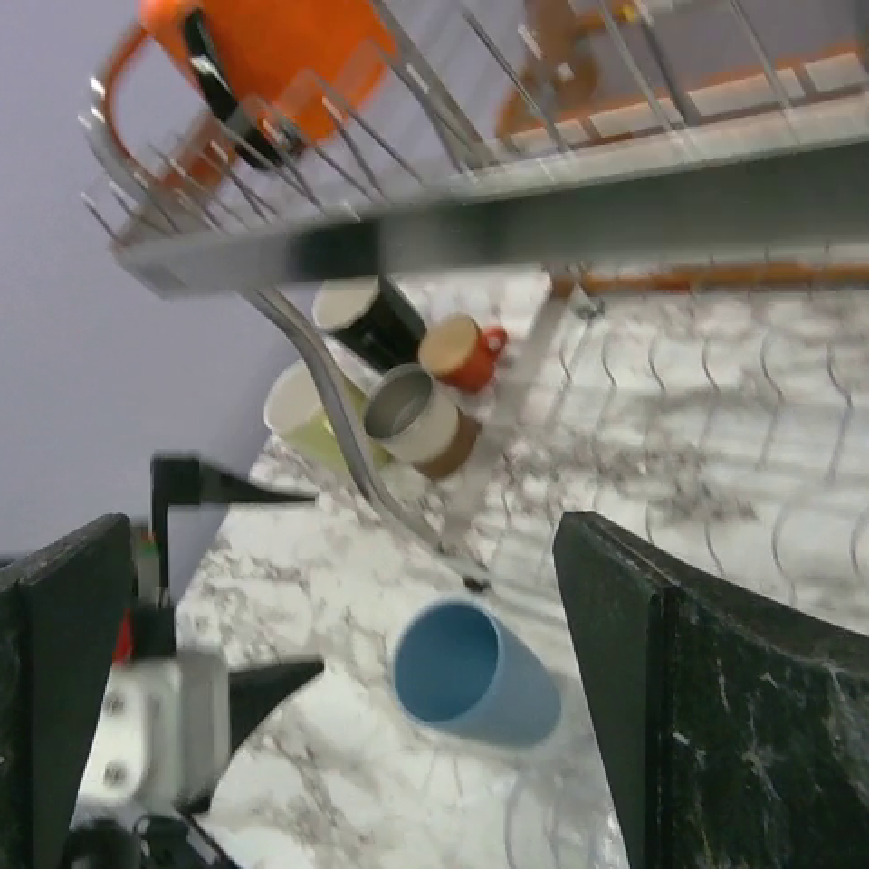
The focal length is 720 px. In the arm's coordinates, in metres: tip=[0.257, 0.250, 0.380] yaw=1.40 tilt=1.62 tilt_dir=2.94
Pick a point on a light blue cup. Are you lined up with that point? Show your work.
Light blue cup: pixel (467, 679)
Going straight down, the gripper lands at: (773, 852)
Error right in the image: about -0.145 m
Error up in the image: about 0.120 m
Image right, in the arm's axes = (cos(yaw), sin(yaw)) = (cos(1.40), sin(1.40)) = (0.170, 0.985)
Image up, in the arm's axes = (-sin(yaw), cos(yaw)) = (-0.985, 0.170)
Move = error right * image right + error up * image up = -0.145 * (0.170, 0.985) + 0.120 * (-0.985, 0.170) = (-0.143, -0.122) m
Target = tip + move = (0.257, 0.250) + (-0.143, -0.122) = (0.114, 0.128) m
Length of the move = sqrt((-0.143)^2 + (-0.122)^2) = 0.188 m
Lined up (within 0.02 m)? 0.188 >= 0.02, so no
